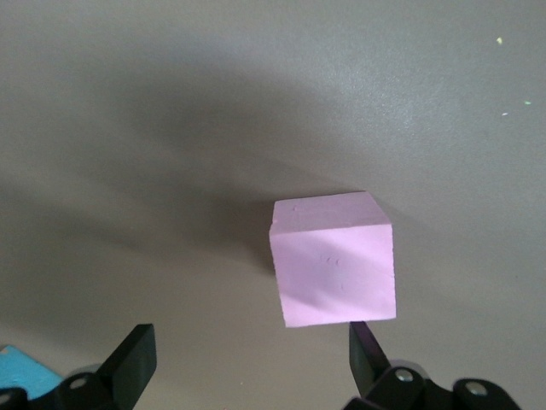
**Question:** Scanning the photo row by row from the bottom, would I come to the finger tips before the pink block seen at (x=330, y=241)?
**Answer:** yes

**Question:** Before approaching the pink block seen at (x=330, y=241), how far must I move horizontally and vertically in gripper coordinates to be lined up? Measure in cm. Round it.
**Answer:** right: 4 centimeters and up: 4 centimeters

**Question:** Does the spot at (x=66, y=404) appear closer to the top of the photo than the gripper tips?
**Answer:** no

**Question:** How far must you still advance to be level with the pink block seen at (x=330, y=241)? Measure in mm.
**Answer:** about 11 millimeters

